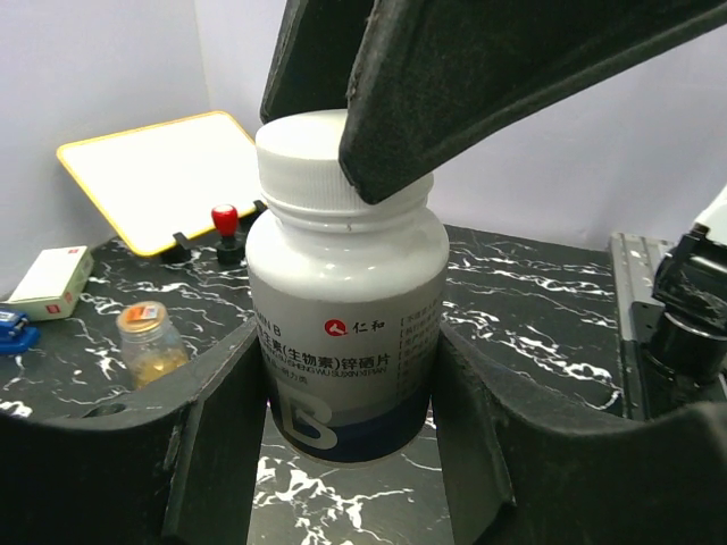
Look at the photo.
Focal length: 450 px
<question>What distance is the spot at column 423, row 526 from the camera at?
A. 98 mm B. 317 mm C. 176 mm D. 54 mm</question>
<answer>B</answer>
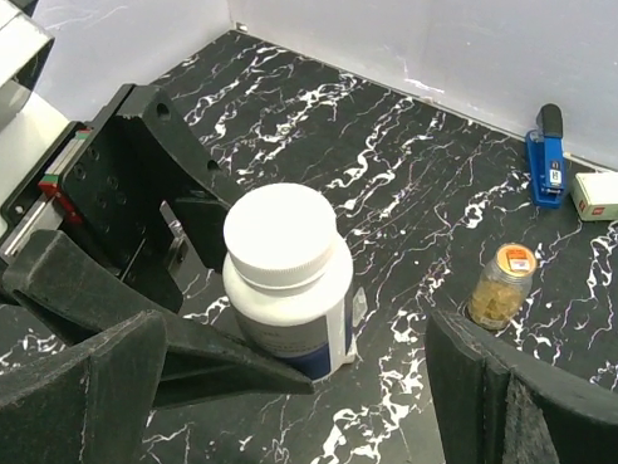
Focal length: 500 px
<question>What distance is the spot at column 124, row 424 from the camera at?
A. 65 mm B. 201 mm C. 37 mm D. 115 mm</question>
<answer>D</answer>
